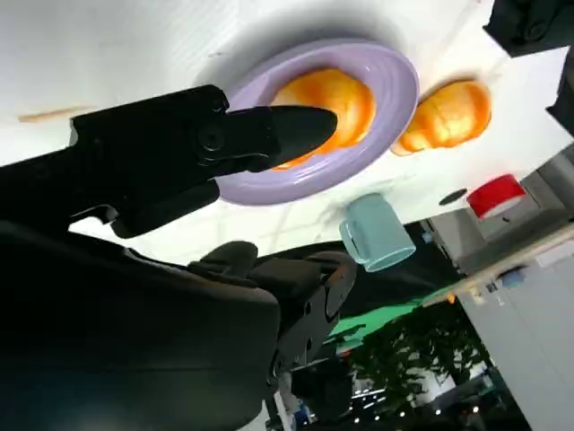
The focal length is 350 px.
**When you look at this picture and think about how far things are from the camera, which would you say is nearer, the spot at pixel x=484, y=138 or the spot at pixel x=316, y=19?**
The spot at pixel x=316, y=19.

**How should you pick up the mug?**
Grip it gently by its handle or around its body, and keep it steady in case there's something inside.

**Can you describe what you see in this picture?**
My dark gripper is reaching over a light surface with an orange-and-cream, bread-like item on a purple plate, a similar item beside the plate, a pale blue-green mug and a red, roll-shaped object.

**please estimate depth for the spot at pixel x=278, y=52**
24.2 cm.

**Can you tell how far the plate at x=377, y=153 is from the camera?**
36.0 cm.

